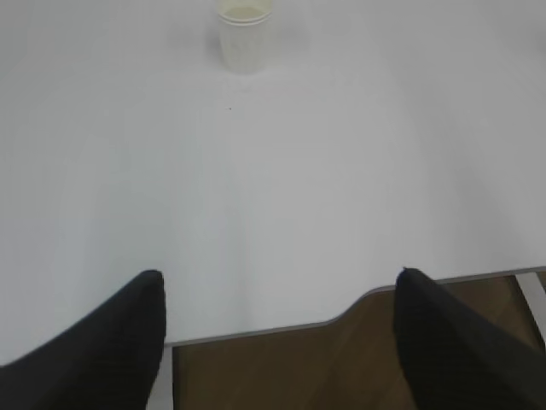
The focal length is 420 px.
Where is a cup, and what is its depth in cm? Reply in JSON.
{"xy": [244, 38], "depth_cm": 48.0}
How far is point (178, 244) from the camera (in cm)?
40.9
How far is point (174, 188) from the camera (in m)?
0.441
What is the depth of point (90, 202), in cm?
42.9
